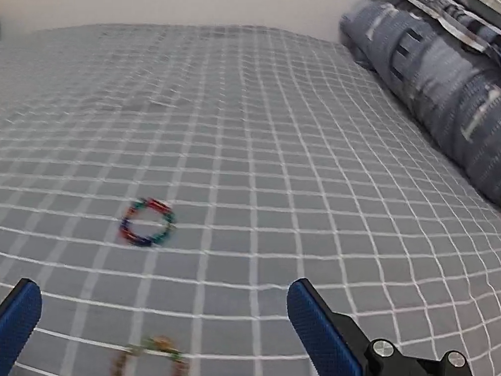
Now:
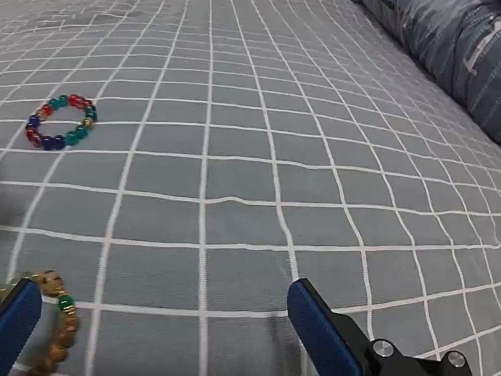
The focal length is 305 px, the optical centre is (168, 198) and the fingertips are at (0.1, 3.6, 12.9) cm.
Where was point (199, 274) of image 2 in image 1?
[256, 336]
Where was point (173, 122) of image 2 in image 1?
[230, 227]
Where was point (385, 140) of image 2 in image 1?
[382, 226]
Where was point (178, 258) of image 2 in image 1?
[242, 326]
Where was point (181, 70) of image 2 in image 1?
[229, 174]
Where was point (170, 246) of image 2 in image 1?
[237, 319]
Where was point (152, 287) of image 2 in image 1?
[228, 344]
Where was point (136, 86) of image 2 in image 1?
[197, 190]
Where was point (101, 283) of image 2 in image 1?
[195, 342]
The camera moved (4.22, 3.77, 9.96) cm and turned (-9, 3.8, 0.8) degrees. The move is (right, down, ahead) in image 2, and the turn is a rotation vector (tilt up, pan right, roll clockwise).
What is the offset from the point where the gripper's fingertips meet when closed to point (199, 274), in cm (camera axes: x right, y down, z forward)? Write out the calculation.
Match in image 1: (256, 336)
Lens distortion: too large to triangulate
Depth ≈ 14.9 cm
Right of the camera = (x - centre x) * depth / focal length = (199 - 168) * 14.9 / 305 = 1.5 cm
Down from the camera = (y - centre y) * depth / focal length = (274 - 198) * 14.9 / 305 = 3.7 cm
Offset = (right, down, depth) - fingertips = (1.5, 3.7, 14.9) - (0.1, 3.6, 12.9) = (1.4, 0.1, 2.0) cm
Would closing now pinch that exact spot? no
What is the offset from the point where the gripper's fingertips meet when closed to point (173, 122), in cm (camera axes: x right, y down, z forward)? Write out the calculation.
Match in image 1: (230, 227)
Lens distortion: small
With the camera's turn undone = (230, 227) rotated by (9, -3.8, -0.8) degrees = (209, 178)
Shift in y = 178 - 122 = 56 px
Pixels from centre = 178 - 198 = -20 px
Depth = (focal length * move down - pixels from centre * move ahead) / shift = (305 * 3.77 - (-20) * 9.96) / 56 = (1149.85 - (-199.2)) / 56 = 1349.05 / 56 = 24.1 cm
Right of the camera ≈ 0.5 cm
Down from the camera ≈ -6.2 cm
Offset = (right, down, depth) - fingertips = (0.5, -6.2, 24.1) - (0.1, 3.6, 12.9) = (0.4, -9.8, 11.2) cm
Would closing now pinch that exact spot? no
